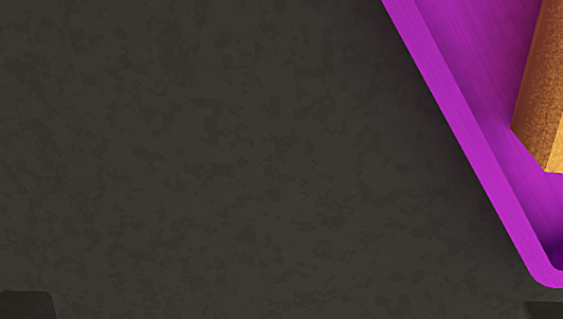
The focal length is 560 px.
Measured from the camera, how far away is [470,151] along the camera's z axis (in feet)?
0.614

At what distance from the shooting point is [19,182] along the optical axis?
22.4 cm

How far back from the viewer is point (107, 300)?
0.809 feet

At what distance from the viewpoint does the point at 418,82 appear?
19.7 cm

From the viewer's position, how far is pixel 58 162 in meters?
0.219

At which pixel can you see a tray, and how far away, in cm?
(488,56), 18.9 cm

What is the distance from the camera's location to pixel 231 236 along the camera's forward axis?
228mm

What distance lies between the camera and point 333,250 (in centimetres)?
22.8

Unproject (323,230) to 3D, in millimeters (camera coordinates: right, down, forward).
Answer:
(17, 28, 224)

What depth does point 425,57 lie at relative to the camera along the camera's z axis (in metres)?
0.175
